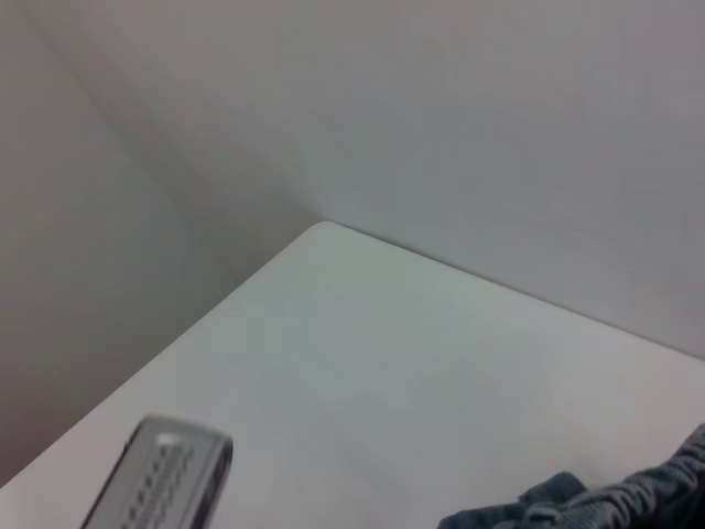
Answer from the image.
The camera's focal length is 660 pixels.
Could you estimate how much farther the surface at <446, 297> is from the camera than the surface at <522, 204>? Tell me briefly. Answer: by 0.163 meters
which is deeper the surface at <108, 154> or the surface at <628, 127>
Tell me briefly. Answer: I'd go with the surface at <108, 154>.
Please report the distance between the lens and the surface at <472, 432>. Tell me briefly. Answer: Maybe 0.560 meters.
